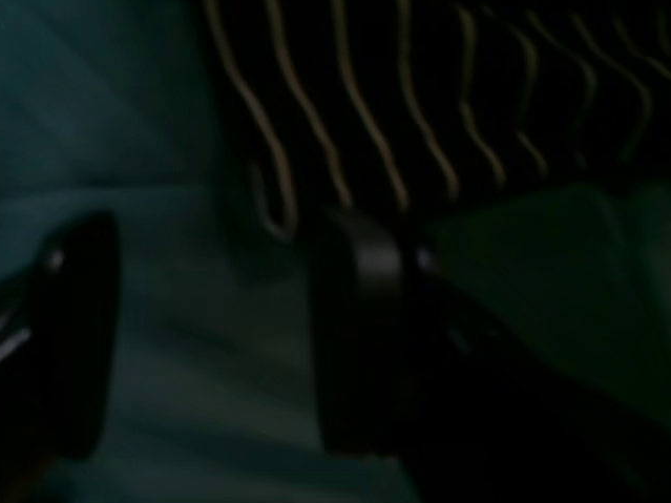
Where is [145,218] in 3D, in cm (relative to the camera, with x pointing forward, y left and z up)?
(20.4, 7.0, 1.2)

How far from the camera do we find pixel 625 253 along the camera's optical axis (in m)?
0.31

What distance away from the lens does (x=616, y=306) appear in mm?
303

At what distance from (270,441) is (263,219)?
8.6cm

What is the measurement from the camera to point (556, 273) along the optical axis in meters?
0.29

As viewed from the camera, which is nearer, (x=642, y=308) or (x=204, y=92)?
(x=204, y=92)

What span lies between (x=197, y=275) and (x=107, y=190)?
0.148 feet

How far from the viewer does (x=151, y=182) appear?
20.8 centimetres

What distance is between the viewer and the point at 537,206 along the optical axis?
0.945ft

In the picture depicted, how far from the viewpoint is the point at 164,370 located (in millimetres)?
199

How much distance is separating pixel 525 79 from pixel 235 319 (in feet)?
0.55

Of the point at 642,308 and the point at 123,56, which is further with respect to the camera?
the point at 642,308

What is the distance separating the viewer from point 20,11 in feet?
0.64

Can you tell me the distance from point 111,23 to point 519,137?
0.18m

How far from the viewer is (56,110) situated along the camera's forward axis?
0.642ft

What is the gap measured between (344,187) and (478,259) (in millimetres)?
76

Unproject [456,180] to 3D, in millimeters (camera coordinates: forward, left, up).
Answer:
(255, -48, 29)

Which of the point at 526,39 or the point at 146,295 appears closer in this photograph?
the point at 146,295

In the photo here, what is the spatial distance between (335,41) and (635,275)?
0.620 feet

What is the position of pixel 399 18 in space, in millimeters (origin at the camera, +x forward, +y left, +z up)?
(252, -24, 95)

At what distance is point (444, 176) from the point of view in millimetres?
252
